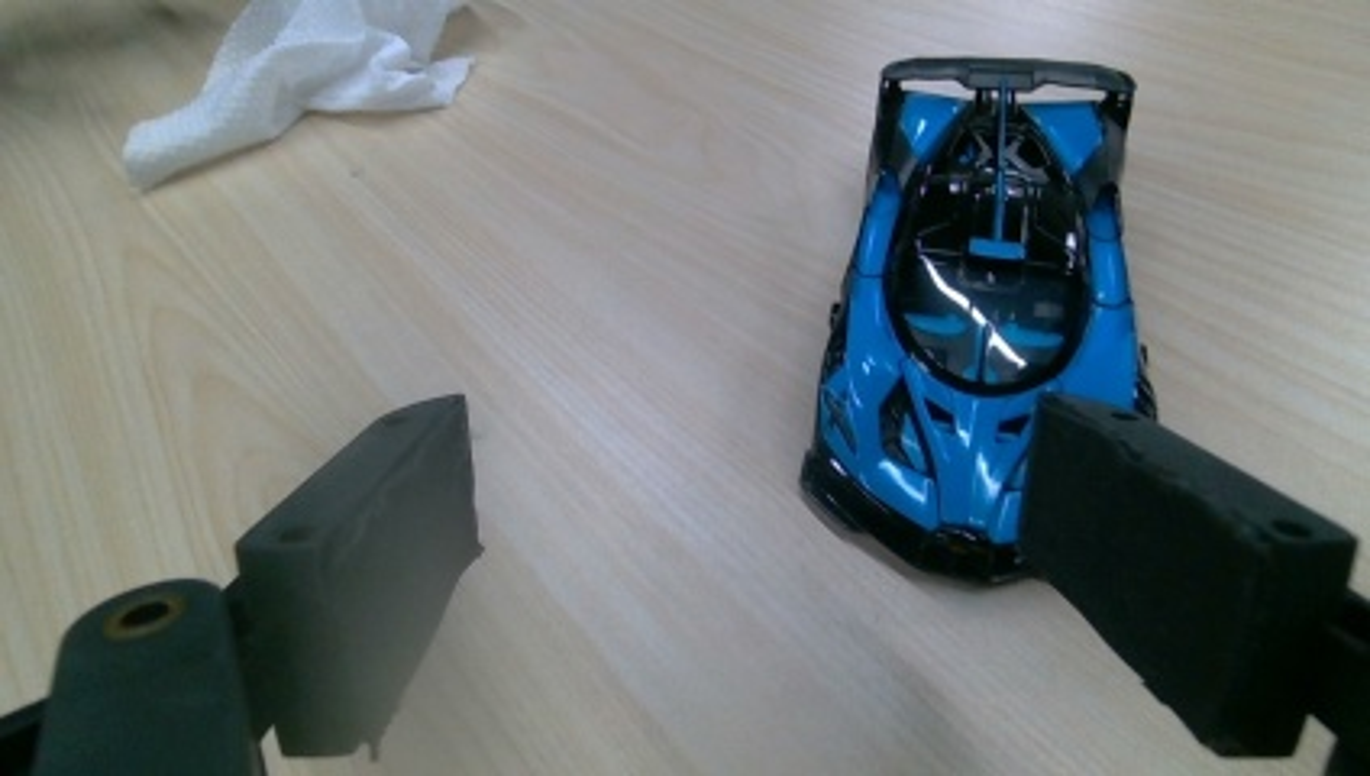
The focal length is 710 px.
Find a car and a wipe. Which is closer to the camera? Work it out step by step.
Car: pixel (983, 321), depth: about 15.6 cm
Wipe: pixel (315, 56), depth: about 27.8 cm
Depths: 15.6 < 27.8
Closer to the camera: car
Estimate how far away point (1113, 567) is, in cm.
7.7
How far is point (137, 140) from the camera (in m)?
0.263
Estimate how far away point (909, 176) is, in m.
0.184
